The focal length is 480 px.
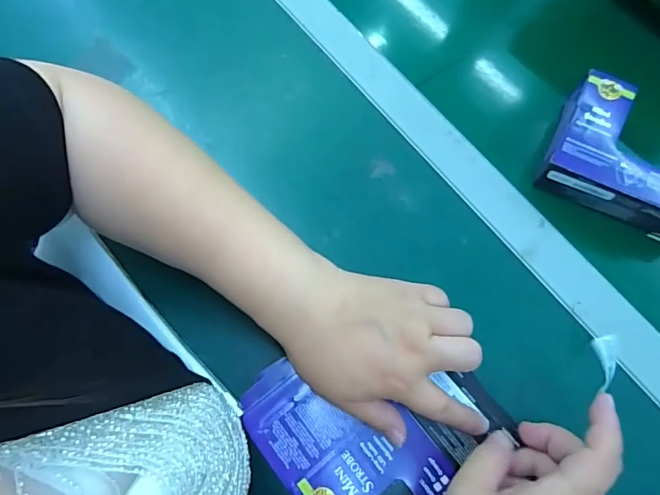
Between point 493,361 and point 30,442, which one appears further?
point 493,361

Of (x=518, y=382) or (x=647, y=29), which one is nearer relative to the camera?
(x=518, y=382)

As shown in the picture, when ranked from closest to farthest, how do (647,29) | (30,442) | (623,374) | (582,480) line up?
1. (30,442)
2. (582,480)
3. (623,374)
4. (647,29)

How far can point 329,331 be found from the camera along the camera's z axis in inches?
11.63

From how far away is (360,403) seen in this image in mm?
311

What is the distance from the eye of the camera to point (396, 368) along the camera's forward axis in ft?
0.969

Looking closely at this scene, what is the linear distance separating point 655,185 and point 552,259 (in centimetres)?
9.2

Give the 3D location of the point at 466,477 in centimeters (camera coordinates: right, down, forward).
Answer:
(7.9, 13.3, 27.7)

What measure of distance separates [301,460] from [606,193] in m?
0.304

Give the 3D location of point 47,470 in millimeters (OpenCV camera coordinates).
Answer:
(-121, 96, 208)

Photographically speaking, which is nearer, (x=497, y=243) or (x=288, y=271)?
(x=288, y=271)

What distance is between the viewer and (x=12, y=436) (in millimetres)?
196

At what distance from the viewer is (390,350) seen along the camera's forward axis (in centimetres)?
29.7

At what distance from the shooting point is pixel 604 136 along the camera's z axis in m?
0.380

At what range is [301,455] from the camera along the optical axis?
0.324 m

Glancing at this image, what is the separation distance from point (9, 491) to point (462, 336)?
247mm

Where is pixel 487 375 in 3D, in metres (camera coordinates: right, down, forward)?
(0.118, 0.096, 0.357)

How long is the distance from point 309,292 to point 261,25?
31.1cm

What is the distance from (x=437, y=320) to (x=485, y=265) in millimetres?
100

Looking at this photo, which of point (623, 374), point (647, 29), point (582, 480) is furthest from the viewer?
point (647, 29)

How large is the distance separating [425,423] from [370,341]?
0.085 meters

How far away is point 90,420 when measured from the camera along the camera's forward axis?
228 mm

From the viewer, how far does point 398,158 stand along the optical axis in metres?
0.420
